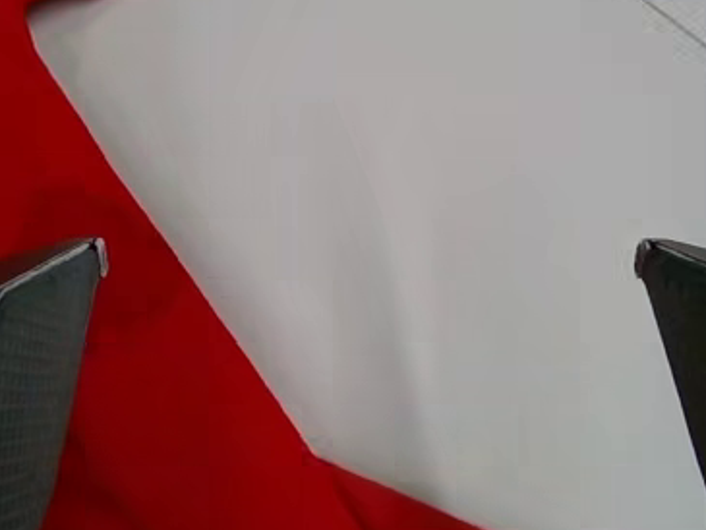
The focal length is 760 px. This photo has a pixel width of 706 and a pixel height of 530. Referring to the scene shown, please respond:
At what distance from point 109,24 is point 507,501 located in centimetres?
18.3

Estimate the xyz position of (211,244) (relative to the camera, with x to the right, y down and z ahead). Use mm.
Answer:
(-37, -6, 200)

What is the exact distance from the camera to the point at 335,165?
0.709 feet

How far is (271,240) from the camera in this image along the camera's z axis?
0.202 metres

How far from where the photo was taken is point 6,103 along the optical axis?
18.7 centimetres

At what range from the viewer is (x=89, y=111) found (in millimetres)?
219

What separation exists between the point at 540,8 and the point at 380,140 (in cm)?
8.5

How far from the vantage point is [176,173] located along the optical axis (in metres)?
0.210

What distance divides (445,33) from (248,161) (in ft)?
0.275

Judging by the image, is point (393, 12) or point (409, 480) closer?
point (409, 480)

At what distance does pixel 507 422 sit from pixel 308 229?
0.071 metres

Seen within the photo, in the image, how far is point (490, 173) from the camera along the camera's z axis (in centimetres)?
21.9

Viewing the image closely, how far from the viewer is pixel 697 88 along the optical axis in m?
0.244

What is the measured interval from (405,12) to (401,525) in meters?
0.166

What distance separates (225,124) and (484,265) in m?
0.085

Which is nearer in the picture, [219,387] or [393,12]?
[219,387]

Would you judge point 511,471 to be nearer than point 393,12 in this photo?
Yes

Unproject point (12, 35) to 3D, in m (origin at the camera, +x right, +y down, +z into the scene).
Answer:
(-0.094, -0.063, 0.200)

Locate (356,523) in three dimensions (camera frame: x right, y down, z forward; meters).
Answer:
(0.001, 0.051, 0.156)

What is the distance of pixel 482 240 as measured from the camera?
20.7 cm

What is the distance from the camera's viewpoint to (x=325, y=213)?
20.8cm
